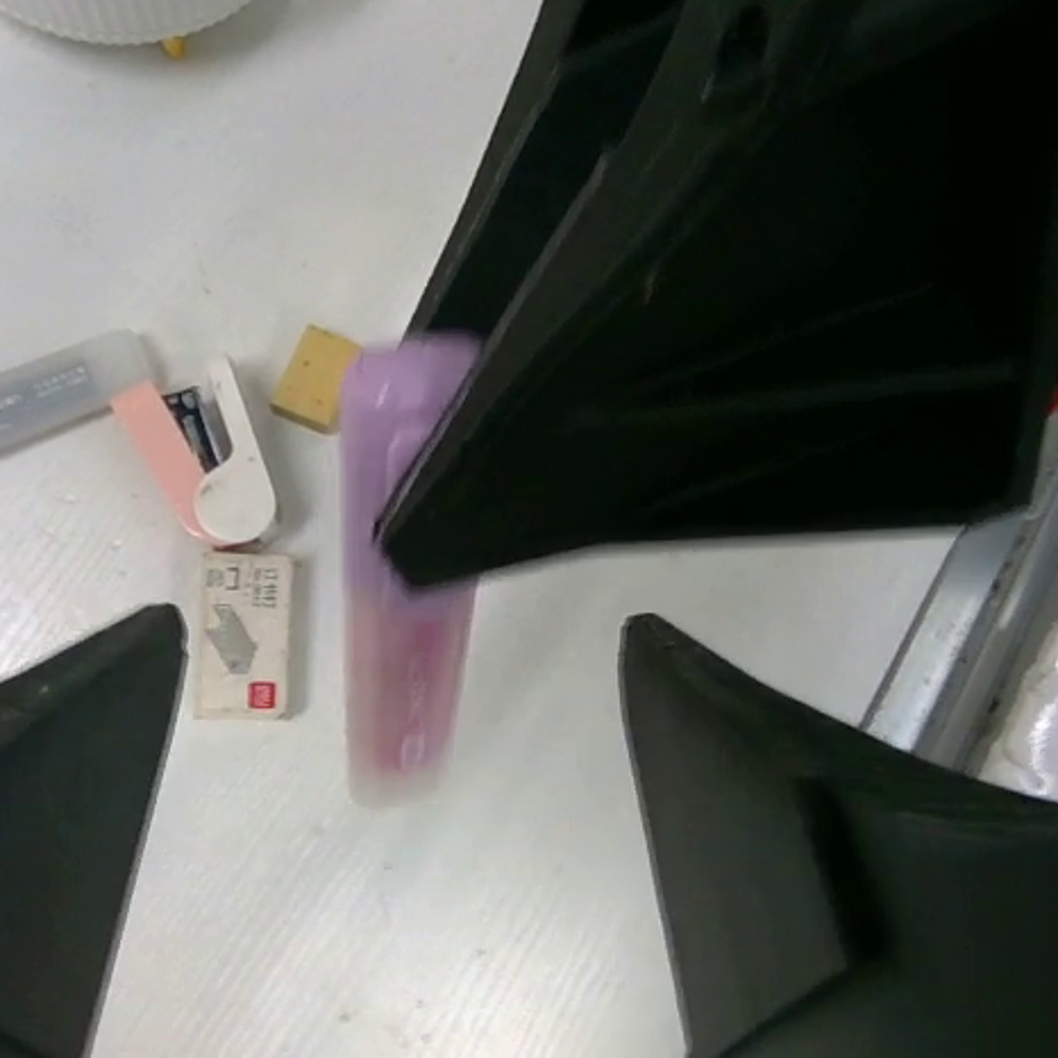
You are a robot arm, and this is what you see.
Operator: Suppose another picture is butted against this photo's left edge. Is the white eraser nearer that shared border than the opposite edge?
Robot: yes
Operator: Is the pixel column number of the white eraser lower than that of the image's centre column?
Robot: yes
